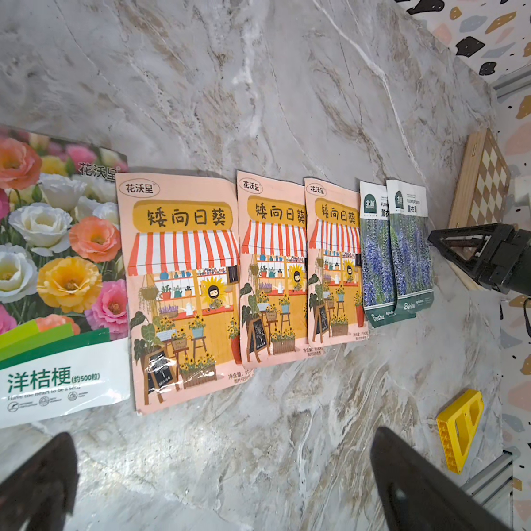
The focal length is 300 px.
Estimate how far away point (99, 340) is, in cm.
21.1
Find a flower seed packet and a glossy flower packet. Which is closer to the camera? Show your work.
Flower seed packet: at (178, 213), depth ≈ 24.3 cm
Glossy flower packet: at (16, 259), depth ≈ 18.8 cm
Compare the depths: 18.8 < 24.3
Closer: glossy flower packet
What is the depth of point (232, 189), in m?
0.273
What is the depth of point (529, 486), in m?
0.597
